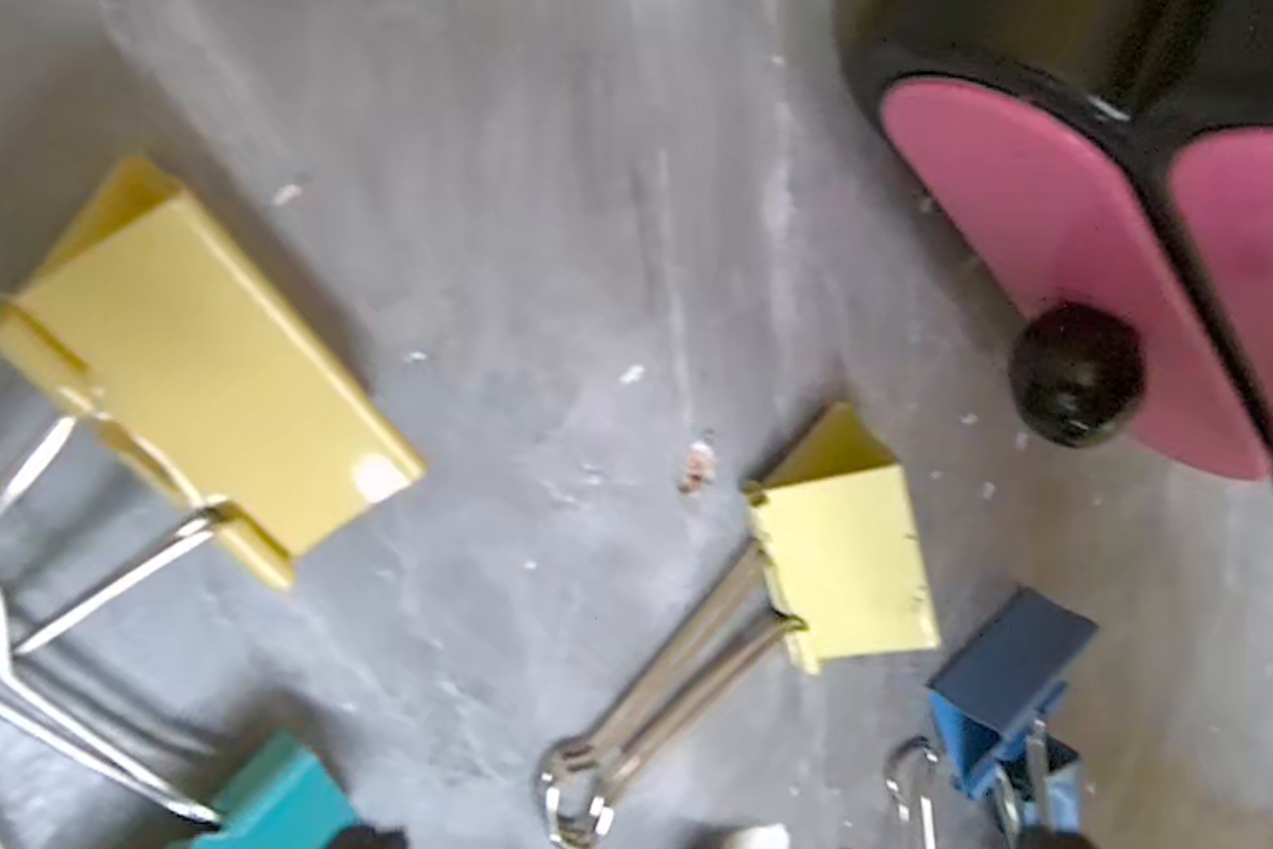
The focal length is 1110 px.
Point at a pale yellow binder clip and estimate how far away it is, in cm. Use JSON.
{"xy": [821, 594], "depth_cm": 24.6}
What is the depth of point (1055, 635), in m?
0.324
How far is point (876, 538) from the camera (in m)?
0.238
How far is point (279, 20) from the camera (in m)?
0.148
